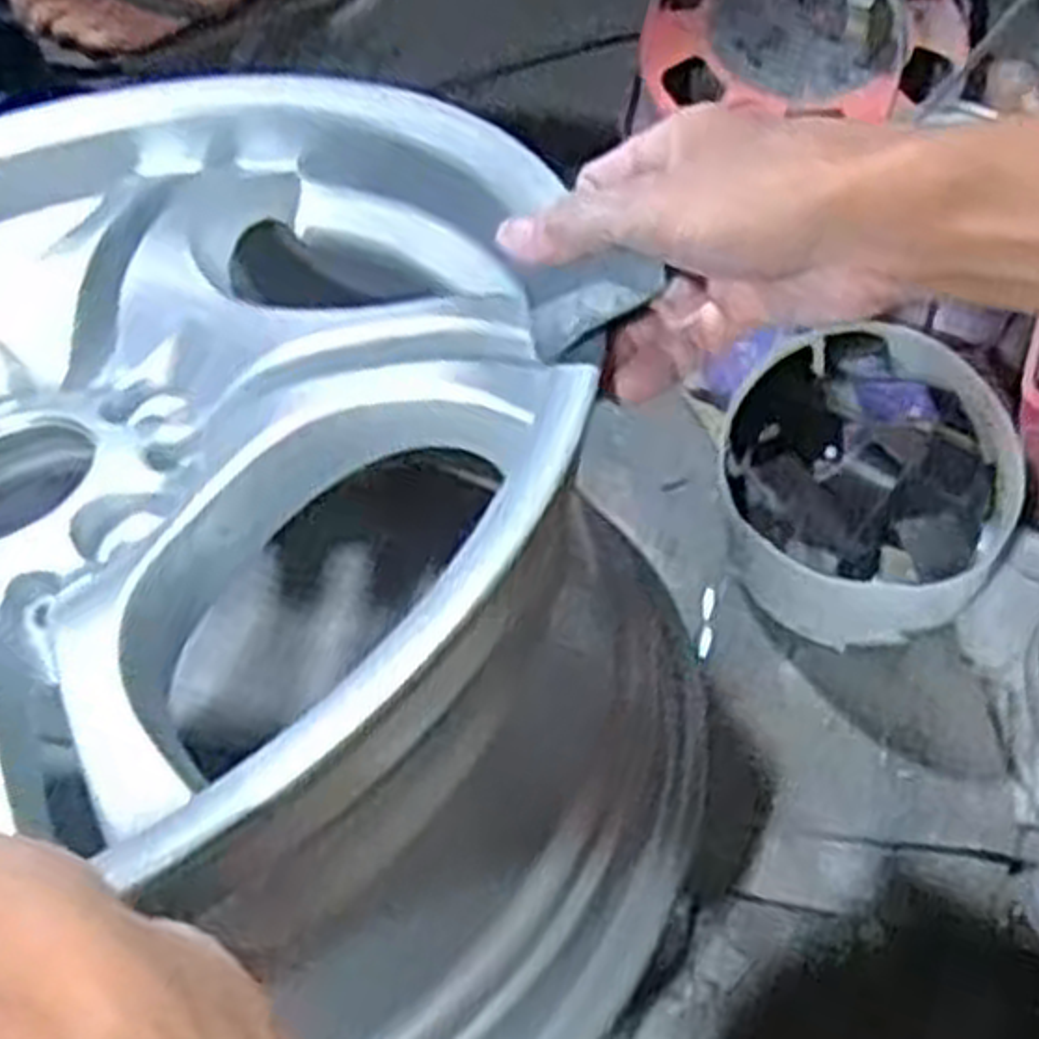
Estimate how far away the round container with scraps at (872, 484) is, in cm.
76.4
